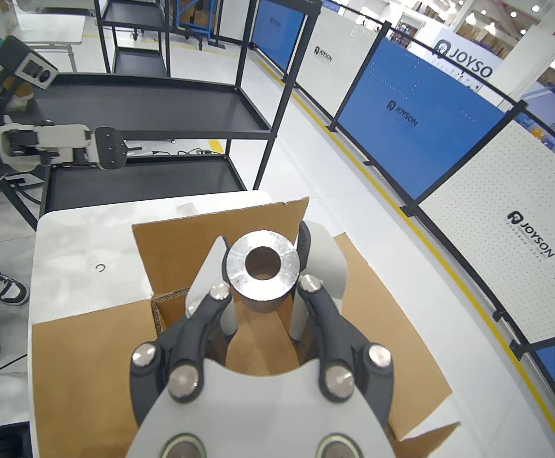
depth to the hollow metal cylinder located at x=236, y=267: 10.5 centimetres
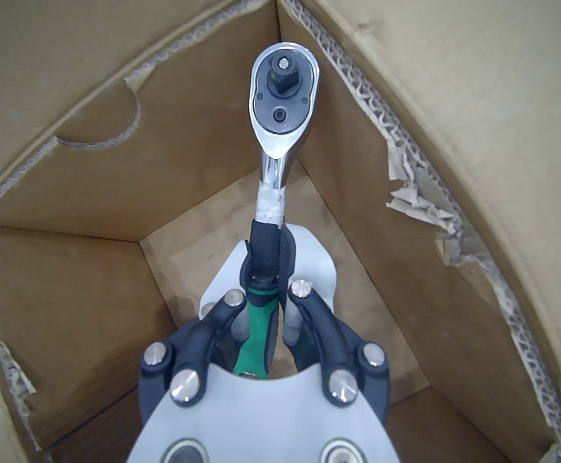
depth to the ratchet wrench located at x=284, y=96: 9.2 centimetres
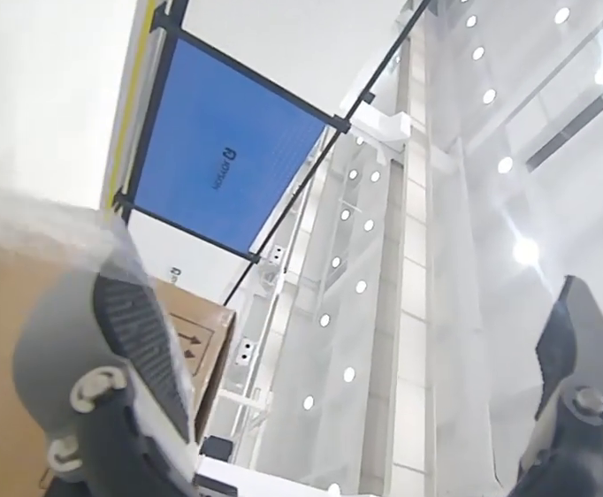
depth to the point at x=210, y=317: 28.7 centimetres
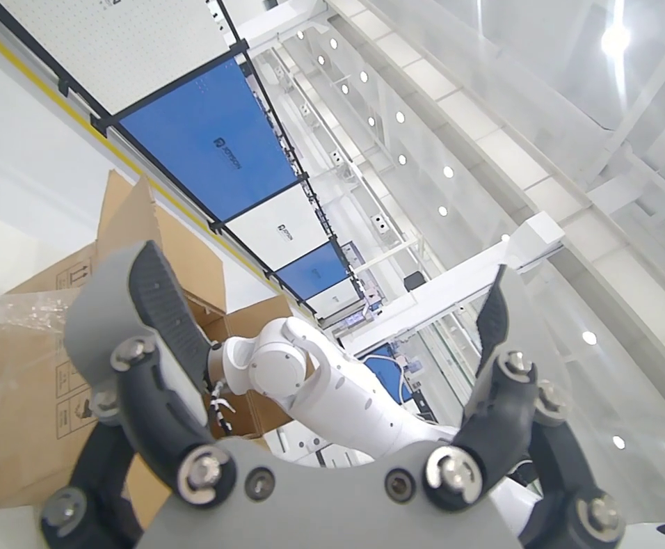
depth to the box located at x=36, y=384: 32.0 centimetres
